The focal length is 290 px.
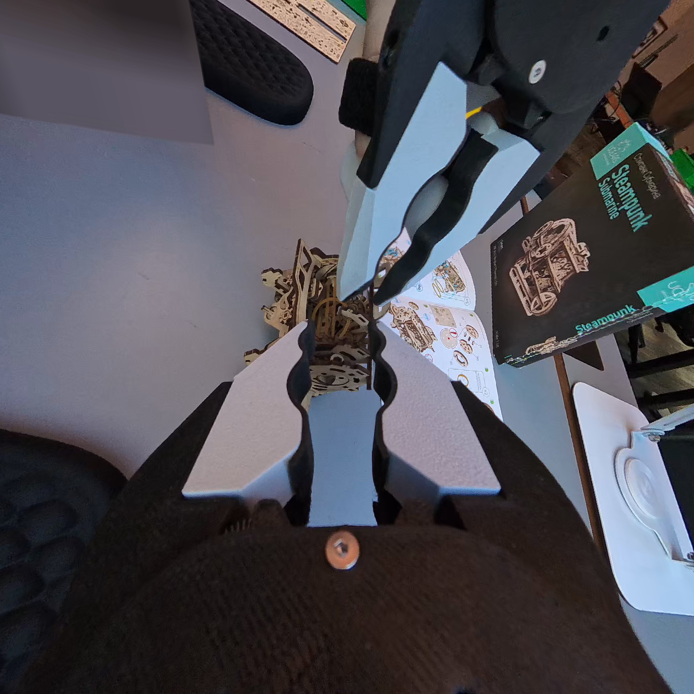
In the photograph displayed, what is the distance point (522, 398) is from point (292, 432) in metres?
0.320

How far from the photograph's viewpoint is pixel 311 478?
19.0 cm

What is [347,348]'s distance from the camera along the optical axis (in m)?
0.157

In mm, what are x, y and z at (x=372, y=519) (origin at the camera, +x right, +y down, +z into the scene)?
(18, 119, 200)

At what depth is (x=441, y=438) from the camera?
0.246 ft

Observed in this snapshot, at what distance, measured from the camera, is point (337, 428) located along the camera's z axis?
0.702ft

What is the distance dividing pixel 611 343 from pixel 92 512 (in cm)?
64.0

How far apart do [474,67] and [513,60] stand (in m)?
0.012

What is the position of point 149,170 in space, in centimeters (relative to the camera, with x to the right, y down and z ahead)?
(-15.5, -13.8, 22.8)

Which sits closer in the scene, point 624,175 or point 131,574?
point 131,574

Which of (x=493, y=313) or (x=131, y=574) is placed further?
(x=493, y=313)

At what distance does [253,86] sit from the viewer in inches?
11.50

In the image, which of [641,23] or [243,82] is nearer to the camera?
[641,23]

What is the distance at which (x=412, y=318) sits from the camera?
0.284 m

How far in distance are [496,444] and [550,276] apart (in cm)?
29.4

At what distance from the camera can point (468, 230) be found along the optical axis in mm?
146

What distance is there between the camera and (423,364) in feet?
0.335

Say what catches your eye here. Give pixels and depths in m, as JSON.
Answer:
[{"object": "white tray", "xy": [600, 432], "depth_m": 0.352}, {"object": "model", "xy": [296, 296], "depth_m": 0.164}, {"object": "black product box", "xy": [586, 255], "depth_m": 0.267}]
